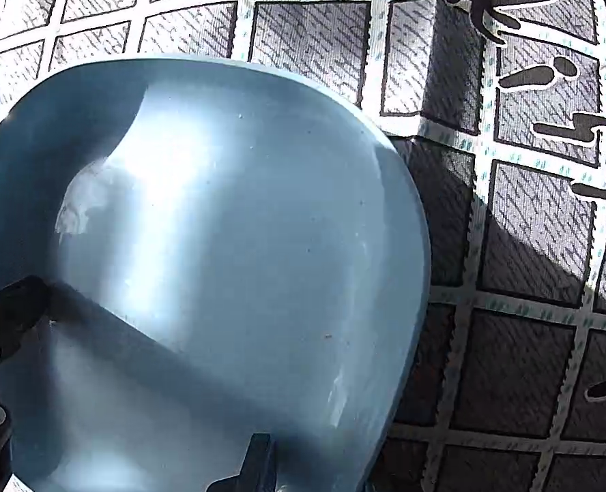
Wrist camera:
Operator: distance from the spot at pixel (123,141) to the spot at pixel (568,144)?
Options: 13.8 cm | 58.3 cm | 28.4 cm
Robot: 13.8 cm
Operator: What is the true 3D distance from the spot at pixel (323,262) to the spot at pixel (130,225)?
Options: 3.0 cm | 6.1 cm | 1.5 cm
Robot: 6.1 cm
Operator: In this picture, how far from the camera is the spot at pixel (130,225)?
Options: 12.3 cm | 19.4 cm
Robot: 12.3 cm
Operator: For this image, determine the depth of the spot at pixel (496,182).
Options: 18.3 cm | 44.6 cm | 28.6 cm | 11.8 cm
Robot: 11.8 cm
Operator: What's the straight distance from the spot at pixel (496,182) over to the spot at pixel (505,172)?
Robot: 0.4 cm
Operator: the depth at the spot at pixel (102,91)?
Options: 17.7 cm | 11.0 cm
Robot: 11.0 cm
